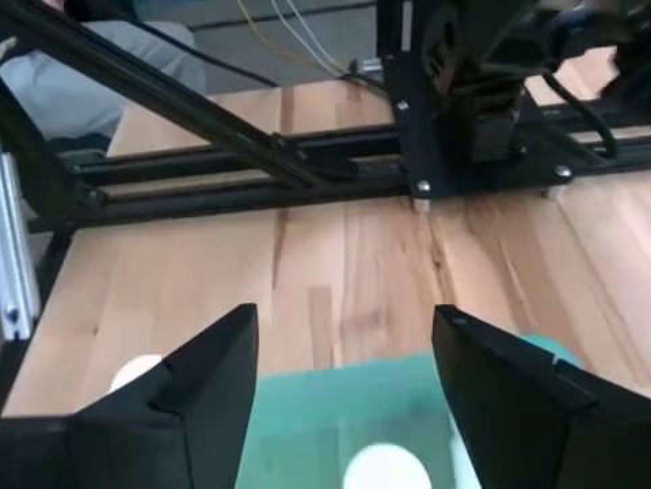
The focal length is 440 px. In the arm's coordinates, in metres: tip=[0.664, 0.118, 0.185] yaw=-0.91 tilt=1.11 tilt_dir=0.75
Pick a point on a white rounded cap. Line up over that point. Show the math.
White rounded cap: at (385, 467)
Spot straight below the gripper: (378, 454)
Error right in the picture ≈ 0.002 m
Error up in the picture ≈ -0.005 m
Picture right, in the arm's axes = (cos(yaw), sin(yaw)) = (cos(-0.91), sin(-0.91)) = (0.614, -0.790)
Picture up, in the arm's axes = (-sin(yaw), cos(yaw)) = (0.790, 0.614)
Move = error right × picture right + error up × picture up = 0.002 × (0.614, -0.790) + (-0.005) × (0.790, 0.614) = (-0.003, -0.005) m
New position = tip + move = (0.664, 0.118) + (-0.003, -0.005) = (0.661, 0.113) m
Length of the move = √((-0.003)² + (-0.005)²) = 0.006 m
Lined up to begin with (within 0.02 m)? 0.006 < 0.02, so yes
